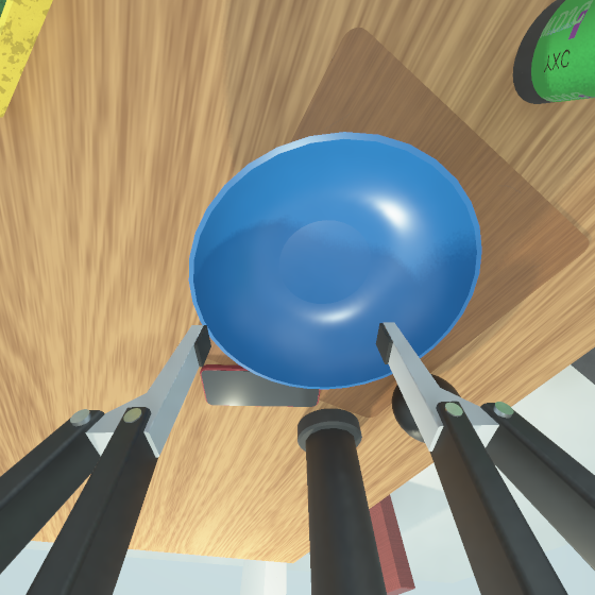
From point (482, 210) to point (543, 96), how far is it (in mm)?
73

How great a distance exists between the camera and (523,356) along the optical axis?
0.301m

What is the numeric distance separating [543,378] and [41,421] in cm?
66.6

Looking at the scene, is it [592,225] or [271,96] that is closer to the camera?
[271,96]

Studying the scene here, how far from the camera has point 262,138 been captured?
0.178 m

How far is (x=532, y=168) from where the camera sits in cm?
19.2

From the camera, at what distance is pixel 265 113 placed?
0.171 metres

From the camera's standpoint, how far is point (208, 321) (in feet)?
0.639

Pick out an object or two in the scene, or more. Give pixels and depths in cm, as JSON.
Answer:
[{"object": "bowl", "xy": [334, 258], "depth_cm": 22.2}, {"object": "phone", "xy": [251, 389], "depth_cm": 30.8}]

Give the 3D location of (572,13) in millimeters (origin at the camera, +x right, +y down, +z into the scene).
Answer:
(136, -141, 127)

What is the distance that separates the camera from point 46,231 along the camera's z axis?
8.27 inches

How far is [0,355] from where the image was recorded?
28.4 centimetres

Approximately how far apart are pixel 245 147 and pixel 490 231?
20.8cm

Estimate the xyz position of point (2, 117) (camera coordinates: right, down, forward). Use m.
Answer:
(-0.195, -0.119, 0.169)

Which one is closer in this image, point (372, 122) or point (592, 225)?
point (372, 122)

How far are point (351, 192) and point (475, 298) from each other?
0.170m

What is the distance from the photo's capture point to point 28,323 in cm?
26.1

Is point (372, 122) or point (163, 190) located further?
point (163, 190)
